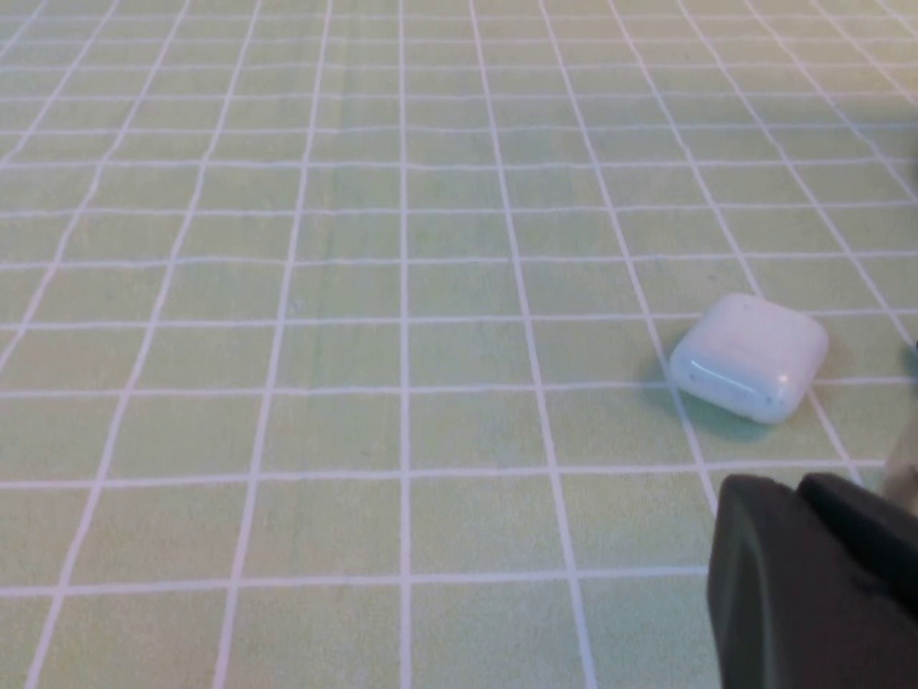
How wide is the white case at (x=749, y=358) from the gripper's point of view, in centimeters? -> Around 4.3 centimeters across.
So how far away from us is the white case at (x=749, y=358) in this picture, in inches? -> 11.5 inches.
